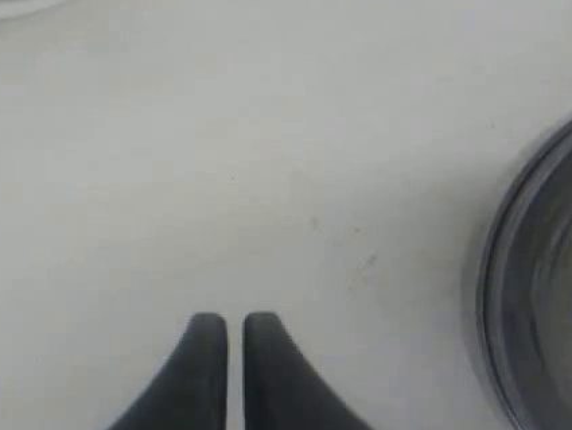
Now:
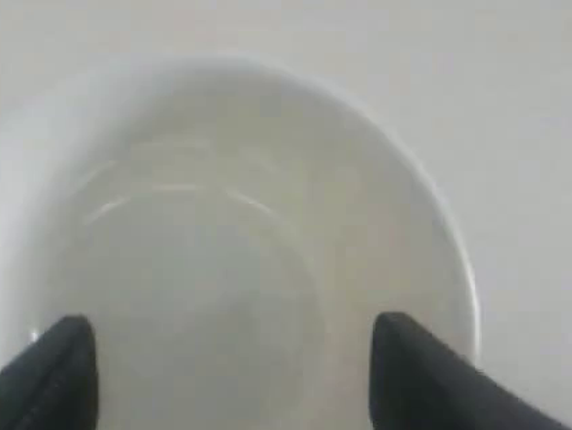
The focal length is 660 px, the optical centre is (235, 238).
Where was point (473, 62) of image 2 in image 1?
out of view
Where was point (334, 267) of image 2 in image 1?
out of view
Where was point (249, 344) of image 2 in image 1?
out of view
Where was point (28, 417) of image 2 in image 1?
on the gripper
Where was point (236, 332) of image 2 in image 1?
out of view
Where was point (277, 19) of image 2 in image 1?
out of view
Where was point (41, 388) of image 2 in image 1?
on the gripper
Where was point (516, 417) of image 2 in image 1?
on the gripper
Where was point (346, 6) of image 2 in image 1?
out of view
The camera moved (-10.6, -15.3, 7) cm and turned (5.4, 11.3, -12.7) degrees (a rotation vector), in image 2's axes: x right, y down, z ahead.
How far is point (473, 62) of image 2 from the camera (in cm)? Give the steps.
Match in image 1: out of view, so can't triangulate
Depth: about 21.9 cm
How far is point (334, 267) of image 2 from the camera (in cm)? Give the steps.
Match in image 1: out of view, so can't triangulate
Depth: about 19.6 cm
